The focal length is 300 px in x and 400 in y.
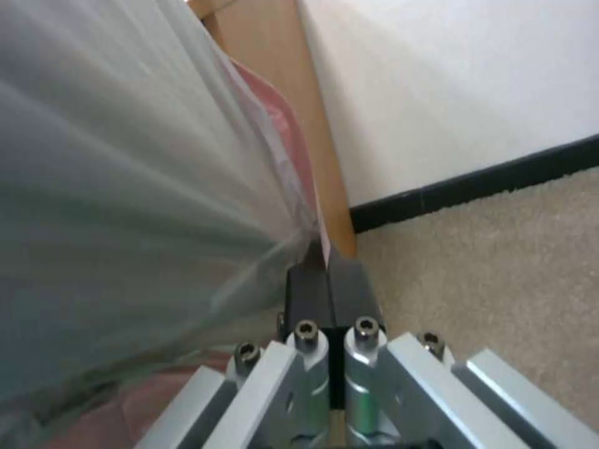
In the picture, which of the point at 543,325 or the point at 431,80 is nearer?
the point at 543,325

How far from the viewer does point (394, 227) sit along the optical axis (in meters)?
0.658

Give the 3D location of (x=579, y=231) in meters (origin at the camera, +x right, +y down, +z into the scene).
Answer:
(0.457, 0.007, 0.487)

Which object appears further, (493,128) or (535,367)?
(493,128)

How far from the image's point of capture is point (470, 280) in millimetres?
509

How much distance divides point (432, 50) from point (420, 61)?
0.021 meters

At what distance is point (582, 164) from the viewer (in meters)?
0.549

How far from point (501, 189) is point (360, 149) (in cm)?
28.2

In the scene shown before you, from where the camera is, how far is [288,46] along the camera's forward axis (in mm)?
433

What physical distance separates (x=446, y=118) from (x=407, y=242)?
0.193 m

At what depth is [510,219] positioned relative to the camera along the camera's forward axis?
0.552 m

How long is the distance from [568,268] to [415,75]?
13.16 inches

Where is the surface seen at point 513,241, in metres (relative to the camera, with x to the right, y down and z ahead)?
(0.373, 0.021, 0.523)

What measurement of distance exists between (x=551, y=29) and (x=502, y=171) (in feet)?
0.617

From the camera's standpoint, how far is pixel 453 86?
53.7 centimetres

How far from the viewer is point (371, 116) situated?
585 millimetres

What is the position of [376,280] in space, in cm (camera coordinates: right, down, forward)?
(15.1, 8.0, 59.4)

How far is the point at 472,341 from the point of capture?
1.461 feet

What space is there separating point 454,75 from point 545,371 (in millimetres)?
372

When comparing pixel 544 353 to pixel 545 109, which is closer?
pixel 544 353

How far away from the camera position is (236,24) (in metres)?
0.281
